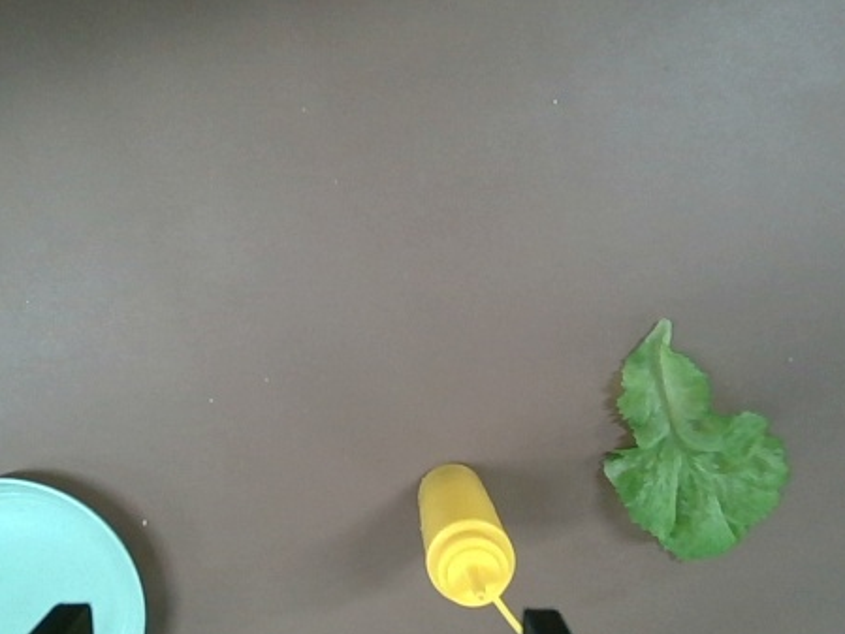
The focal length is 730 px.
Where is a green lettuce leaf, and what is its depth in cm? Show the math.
Position in the image: (702, 475)
Endpoints: (623, 391), (752, 525)
Size in pixels = √((752 - 623)² + (525 - 391)²) = 186 px
Actual size ≈ 13.5 cm
Distance from the camera = focal length · actual size / size in pixels = 730 · 13.5 / 186 = 53.0 cm
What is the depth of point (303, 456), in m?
0.53
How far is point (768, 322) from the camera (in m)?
0.51
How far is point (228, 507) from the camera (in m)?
0.54
